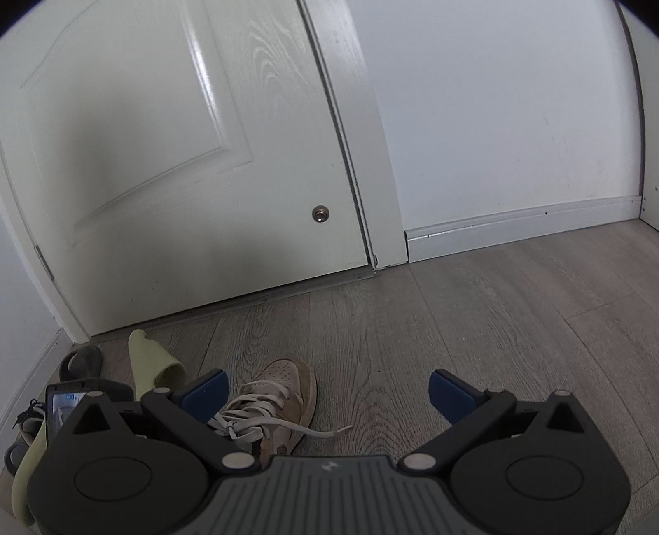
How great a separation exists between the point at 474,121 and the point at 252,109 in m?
0.389

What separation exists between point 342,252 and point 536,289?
364 millimetres

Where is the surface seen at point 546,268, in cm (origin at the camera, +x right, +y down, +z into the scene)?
(37.5, -4.6, 45.1)

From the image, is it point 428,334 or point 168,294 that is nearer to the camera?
point 428,334

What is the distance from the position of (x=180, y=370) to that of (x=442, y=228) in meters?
0.529

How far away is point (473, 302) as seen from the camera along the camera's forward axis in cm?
44.7

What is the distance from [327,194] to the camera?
53.0 cm

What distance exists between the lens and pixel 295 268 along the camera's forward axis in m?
0.612

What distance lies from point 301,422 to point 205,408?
0.830ft

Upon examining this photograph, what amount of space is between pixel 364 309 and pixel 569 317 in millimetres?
335

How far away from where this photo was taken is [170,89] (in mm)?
398

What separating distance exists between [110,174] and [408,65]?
2.014 ft

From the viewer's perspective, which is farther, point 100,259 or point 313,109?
point 100,259

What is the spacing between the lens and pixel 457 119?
1.463ft

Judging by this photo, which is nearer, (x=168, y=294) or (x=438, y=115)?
(x=438, y=115)

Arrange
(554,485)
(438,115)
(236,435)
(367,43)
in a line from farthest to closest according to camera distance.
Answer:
1. (438,115)
2. (367,43)
3. (236,435)
4. (554,485)

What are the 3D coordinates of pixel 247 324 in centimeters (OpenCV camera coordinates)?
(-16.9, 5.8, 58.3)

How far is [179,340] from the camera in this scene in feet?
1.955

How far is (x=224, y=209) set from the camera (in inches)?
21.43

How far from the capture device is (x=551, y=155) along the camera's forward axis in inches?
18.13

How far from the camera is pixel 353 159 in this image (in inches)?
19.30

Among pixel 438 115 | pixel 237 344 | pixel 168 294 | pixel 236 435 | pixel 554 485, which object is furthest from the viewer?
pixel 168 294

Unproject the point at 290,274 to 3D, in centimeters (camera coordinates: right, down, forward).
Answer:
(-8.9, -4.2, 62.0)
